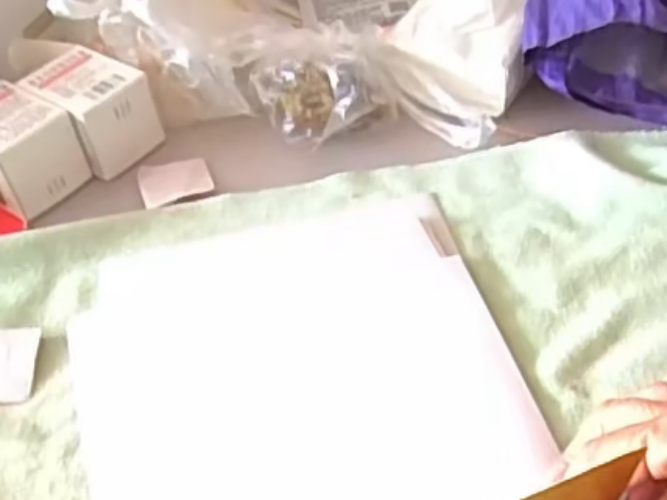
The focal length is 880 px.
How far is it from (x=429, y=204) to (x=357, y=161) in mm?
71

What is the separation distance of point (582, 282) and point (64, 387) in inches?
10.21

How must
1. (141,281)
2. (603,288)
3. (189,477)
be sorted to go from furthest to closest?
(141,281), (603,288), (189,477)

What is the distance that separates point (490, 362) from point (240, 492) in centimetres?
12.8

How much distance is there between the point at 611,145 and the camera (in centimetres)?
51.7

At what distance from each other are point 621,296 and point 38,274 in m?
0.309

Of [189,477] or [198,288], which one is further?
[198,288]

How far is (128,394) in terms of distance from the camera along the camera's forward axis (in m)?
0.420

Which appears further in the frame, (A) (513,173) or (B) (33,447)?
(A) (513,173)

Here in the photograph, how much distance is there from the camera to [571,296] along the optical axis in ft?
1.427

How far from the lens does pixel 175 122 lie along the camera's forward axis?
0.578 metres

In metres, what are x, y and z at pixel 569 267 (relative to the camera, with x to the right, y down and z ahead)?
(0.122, 0.009, 0.449)

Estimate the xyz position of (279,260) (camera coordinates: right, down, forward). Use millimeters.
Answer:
(-29, 6, 482)

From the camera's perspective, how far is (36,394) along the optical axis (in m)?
0.430

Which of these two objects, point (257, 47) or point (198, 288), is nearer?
point (198, 288)

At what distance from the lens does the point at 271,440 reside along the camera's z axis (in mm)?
405

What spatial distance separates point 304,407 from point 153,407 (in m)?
0.070

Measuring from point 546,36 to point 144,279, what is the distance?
27.2cm

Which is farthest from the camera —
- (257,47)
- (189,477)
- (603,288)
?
(257,47)

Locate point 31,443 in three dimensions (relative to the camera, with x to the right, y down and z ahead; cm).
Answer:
(-13.7, 8.8, 41.1)

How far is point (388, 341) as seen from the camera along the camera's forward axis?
0.433 m

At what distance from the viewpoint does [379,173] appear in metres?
0.524

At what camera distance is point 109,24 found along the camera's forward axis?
554mm
